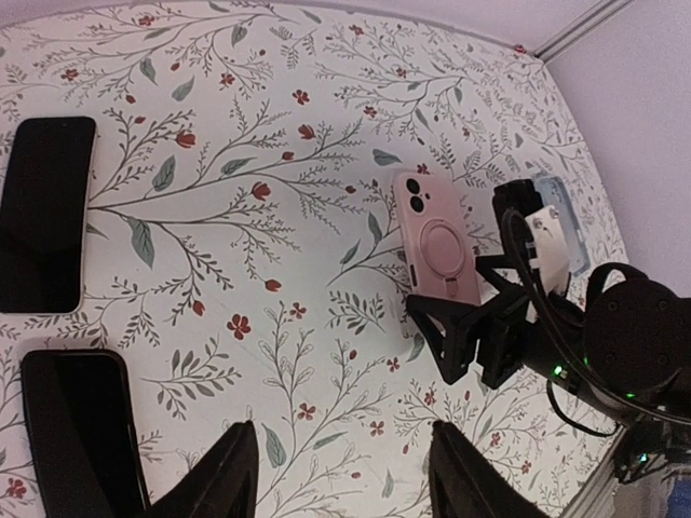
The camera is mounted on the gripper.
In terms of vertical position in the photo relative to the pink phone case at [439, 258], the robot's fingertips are further down.
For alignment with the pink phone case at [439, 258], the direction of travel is right.
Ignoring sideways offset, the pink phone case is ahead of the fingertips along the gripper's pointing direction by 0.23m.
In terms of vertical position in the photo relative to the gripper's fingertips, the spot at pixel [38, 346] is further up.
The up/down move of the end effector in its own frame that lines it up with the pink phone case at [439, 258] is 0.06m down.
